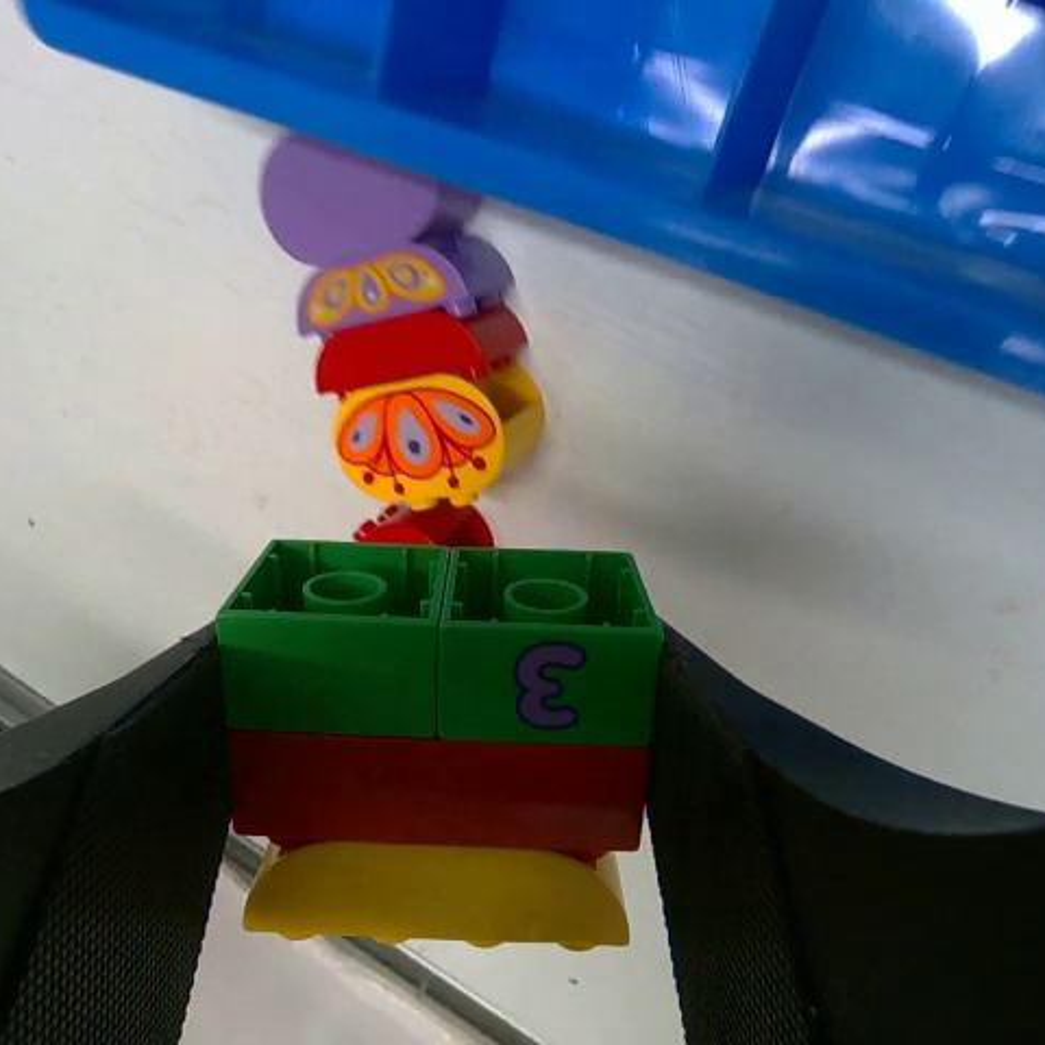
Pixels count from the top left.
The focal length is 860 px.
Check the length of the red block at column 303, row 784. In cm, please. -> 6.2
Is the blue tray farther from the camera than the red block at column 303, row 784, or is it the other way around? -> blue tray
What width must the gripper clear to close on the green block at column 329, row 630? In cm, please. -> 3.2
What is the depth value of the green block at column 329, row 630? In cm, please. -> 12.1
